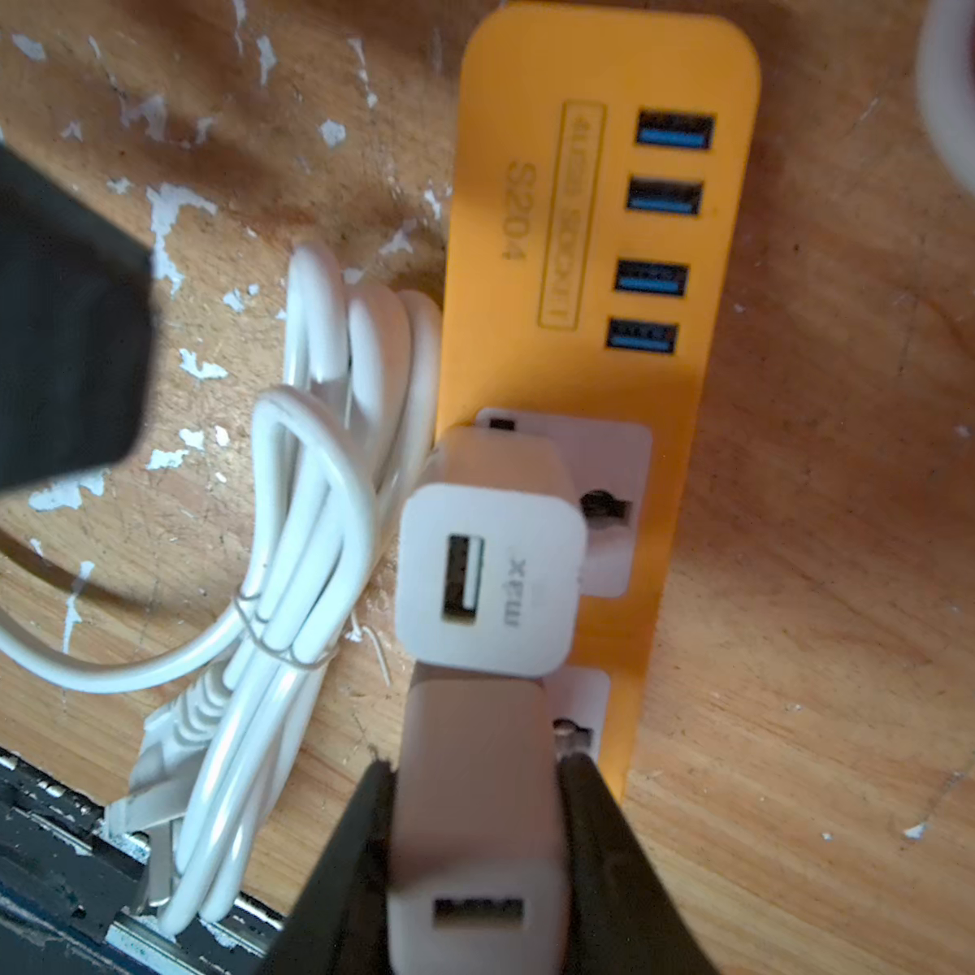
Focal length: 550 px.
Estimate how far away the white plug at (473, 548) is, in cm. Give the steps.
Actual size: about 2.7 cm
Opposite edges: (399, 538), (582, 563)
Size in the image = sqrt((582 - 399)^2 + (563 - 538)^2) = 185 px
Depth = focal length * actual size / size in the image = 550 * 2.7 / 185 = 8.0 cm
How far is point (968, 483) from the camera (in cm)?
12.3
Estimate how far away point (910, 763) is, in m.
0.142
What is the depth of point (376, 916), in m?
0.067
